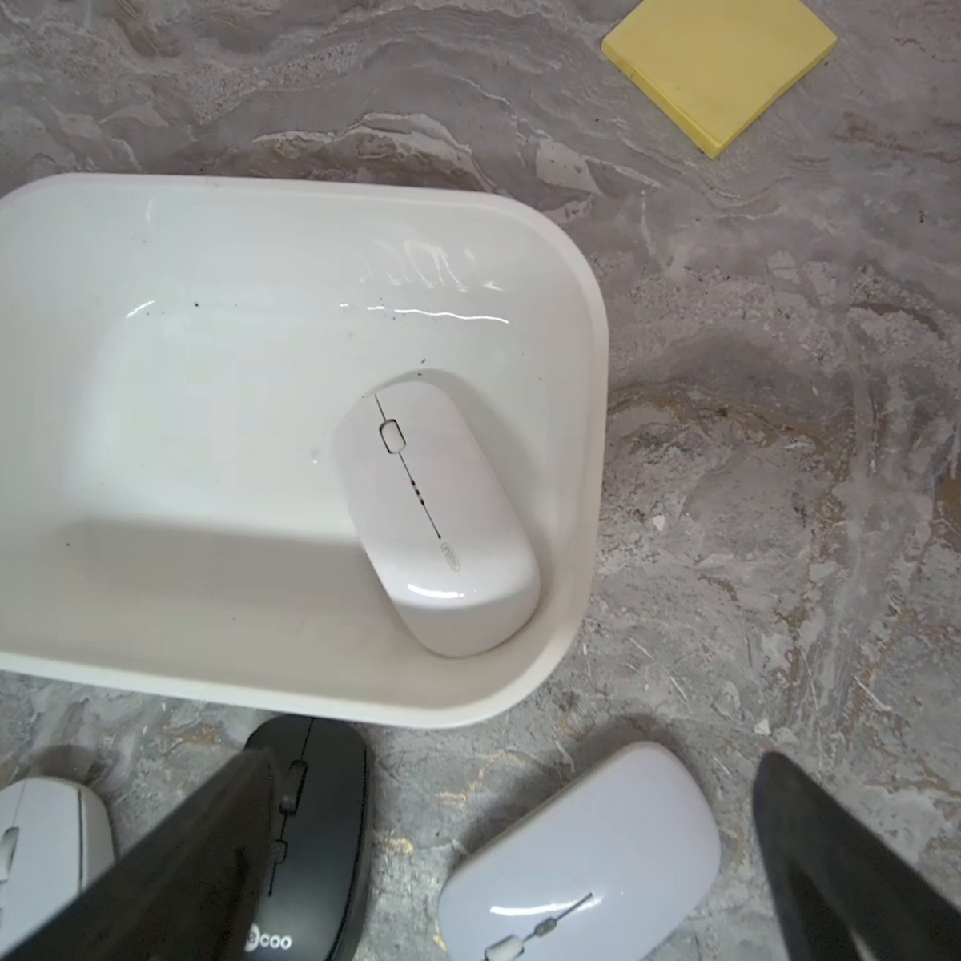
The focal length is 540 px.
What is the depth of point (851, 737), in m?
0.22
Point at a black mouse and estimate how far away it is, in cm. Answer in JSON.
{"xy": [312, 909], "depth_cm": 19.5}
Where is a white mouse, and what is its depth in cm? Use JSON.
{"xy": [440, 532], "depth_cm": 20.9}
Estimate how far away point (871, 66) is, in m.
0.26
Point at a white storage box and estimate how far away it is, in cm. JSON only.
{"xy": [162, 328], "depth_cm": 25.0}
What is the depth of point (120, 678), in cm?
17.3
